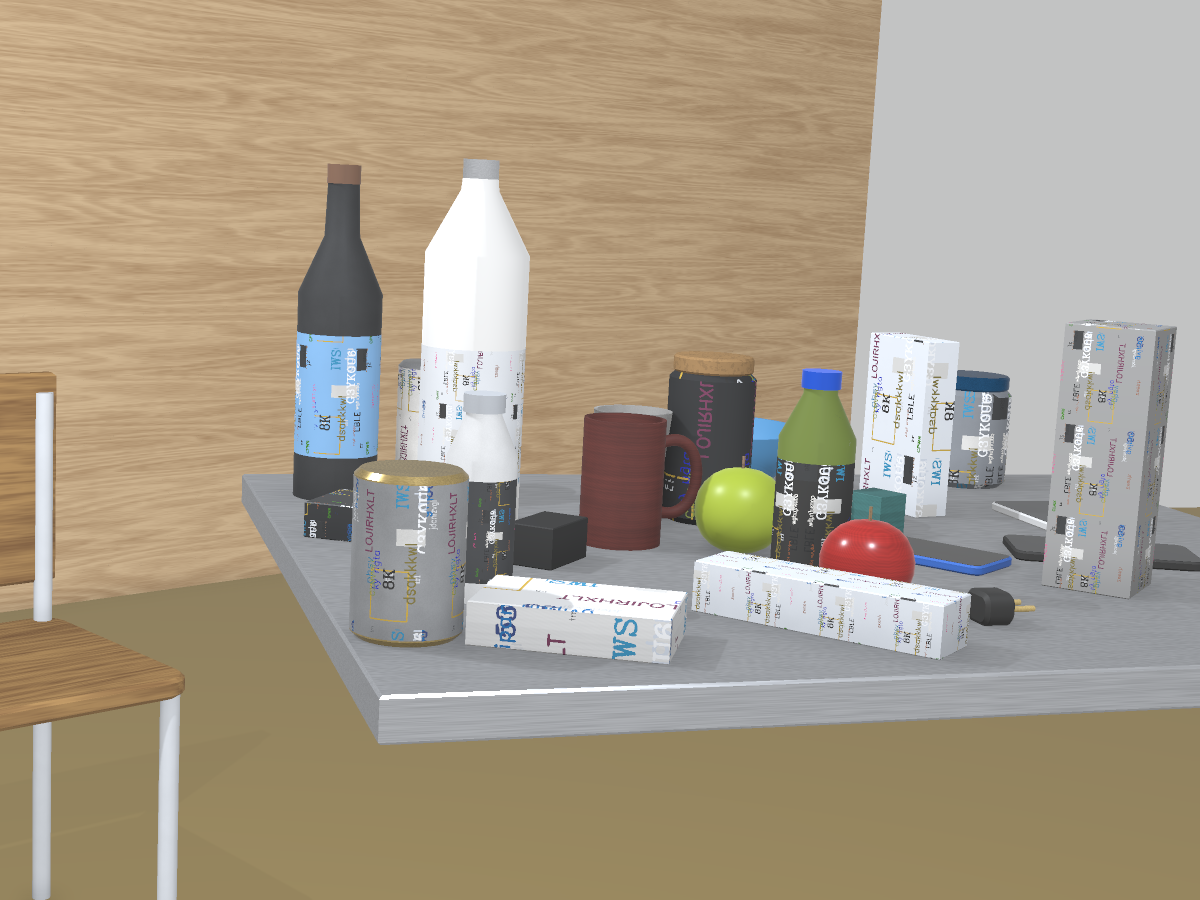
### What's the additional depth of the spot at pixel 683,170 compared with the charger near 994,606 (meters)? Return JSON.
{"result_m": 4.89}

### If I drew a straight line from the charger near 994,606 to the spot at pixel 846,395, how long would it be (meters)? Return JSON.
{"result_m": 5.77}

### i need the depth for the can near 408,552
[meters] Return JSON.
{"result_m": 1.11}

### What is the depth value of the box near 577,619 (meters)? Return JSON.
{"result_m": 1.12}

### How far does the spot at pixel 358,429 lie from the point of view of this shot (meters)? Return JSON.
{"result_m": 1.60}

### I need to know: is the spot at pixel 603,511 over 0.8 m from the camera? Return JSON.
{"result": true}

